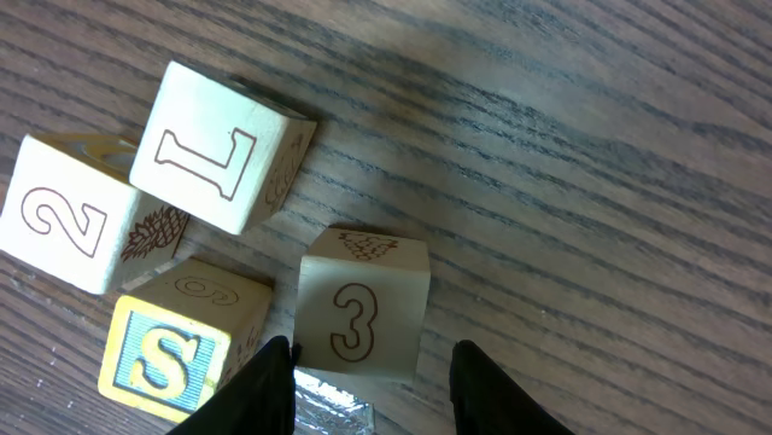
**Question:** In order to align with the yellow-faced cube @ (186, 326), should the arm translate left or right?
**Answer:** left

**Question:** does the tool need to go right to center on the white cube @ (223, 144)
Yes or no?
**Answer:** No.

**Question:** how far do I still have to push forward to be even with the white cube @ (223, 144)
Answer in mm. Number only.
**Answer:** 13

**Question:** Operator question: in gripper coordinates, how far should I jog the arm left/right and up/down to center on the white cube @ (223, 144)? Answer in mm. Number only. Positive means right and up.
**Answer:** -35, 49

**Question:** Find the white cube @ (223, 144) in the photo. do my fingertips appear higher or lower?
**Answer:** Lower.

